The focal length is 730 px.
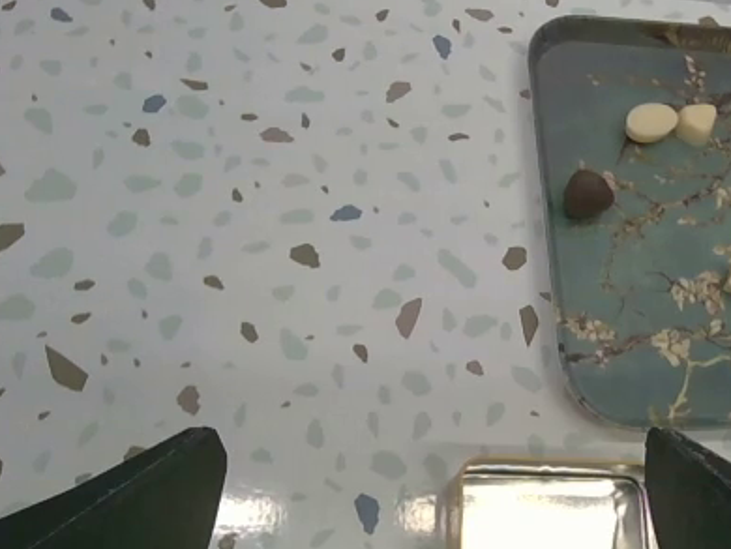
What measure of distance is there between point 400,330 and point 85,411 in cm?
17.5

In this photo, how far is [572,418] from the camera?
411mm

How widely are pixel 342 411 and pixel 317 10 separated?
11.34 inches

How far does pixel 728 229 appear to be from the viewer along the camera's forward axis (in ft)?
1.52

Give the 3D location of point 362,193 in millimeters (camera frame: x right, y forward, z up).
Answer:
(0, 470, 50)

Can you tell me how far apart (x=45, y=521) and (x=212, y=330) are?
13.09 inches

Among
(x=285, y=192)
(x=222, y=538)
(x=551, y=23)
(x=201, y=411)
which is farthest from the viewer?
(x=551, y=23)

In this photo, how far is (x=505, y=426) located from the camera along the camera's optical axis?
0.41 metres

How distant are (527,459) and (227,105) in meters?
0.29

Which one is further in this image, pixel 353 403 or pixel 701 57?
pixel 701 57

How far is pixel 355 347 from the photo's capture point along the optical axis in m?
0.43

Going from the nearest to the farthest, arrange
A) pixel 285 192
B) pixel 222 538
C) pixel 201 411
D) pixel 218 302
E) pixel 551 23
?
pixel 222 538 → pixel 201 411 → pixel 218 302 → pixel 285 192 → pixel 551 23

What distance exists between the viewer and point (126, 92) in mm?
495

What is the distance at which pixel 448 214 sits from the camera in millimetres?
466

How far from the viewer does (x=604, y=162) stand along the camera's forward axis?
482 mm

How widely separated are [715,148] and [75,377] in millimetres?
431

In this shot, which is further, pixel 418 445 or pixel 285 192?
pixel 285 192

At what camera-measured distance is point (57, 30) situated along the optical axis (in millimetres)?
513

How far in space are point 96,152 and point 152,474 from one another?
0.39 m

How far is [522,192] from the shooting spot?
18.69 inches

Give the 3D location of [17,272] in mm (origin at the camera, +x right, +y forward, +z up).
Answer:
(-193, 440, 0)

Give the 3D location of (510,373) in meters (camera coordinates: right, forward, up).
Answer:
(0.086, 0.422, -0.059)

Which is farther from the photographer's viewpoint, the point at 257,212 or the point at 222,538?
the point at 257,212
